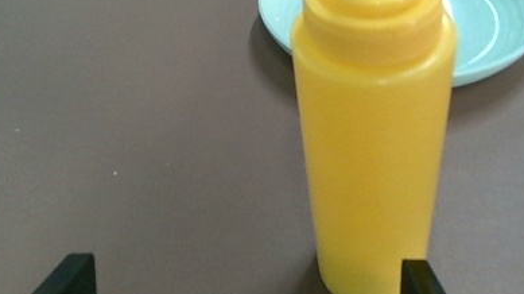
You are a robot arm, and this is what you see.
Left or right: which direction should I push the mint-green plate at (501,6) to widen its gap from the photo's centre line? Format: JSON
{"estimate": "right"}
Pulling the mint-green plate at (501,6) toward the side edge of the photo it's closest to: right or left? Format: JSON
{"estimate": "right"}
